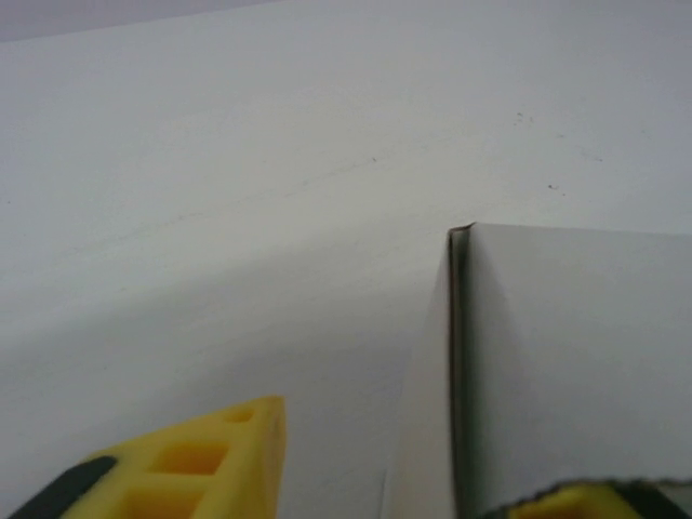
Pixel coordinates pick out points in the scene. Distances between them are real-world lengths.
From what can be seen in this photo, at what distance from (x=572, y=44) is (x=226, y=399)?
0.393 m

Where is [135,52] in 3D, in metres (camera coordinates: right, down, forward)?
(-0.165, -0.165, 0.335)

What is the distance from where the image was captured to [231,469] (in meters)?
0.062

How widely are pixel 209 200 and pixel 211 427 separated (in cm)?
16.0

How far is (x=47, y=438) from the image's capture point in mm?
137

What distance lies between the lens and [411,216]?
8.27 inches

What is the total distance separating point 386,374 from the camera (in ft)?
0.504

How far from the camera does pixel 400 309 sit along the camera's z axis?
17.3 centimetres

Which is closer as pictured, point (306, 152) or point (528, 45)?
point (306, 152)

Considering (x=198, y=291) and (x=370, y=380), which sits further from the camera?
(x=198, y=291)

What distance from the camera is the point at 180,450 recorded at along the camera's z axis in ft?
0.233

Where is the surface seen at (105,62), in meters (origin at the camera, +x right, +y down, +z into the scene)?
(-0.183, -0.152, 0.323)

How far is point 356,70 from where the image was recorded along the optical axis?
31.8cm

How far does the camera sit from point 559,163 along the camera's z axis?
24.2 centimetres

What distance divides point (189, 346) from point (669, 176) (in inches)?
10.46

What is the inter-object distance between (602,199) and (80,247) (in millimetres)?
261

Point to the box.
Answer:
(573, 358)

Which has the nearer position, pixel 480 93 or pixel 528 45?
pixel 480 93
